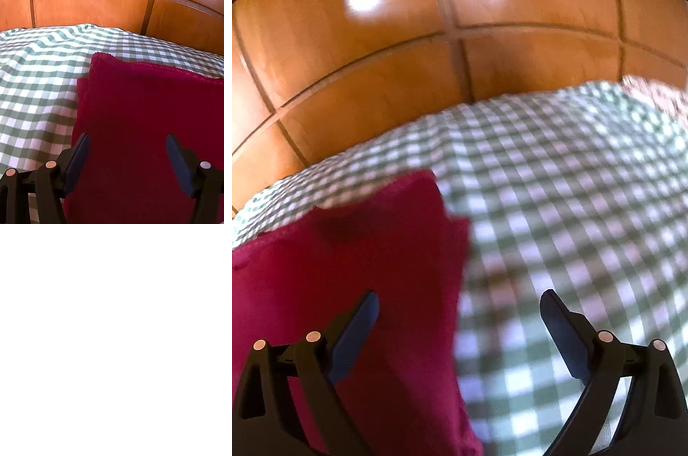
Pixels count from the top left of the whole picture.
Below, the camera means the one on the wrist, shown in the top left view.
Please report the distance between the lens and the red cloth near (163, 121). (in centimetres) 18.4 centimetres
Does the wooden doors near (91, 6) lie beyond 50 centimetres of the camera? nope
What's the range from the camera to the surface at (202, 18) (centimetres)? 34.8 centimetres
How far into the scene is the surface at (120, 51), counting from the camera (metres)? 0.297 metres
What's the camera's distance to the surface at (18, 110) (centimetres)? 19.8 centimetres
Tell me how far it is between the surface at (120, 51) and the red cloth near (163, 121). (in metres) 0.188 metres
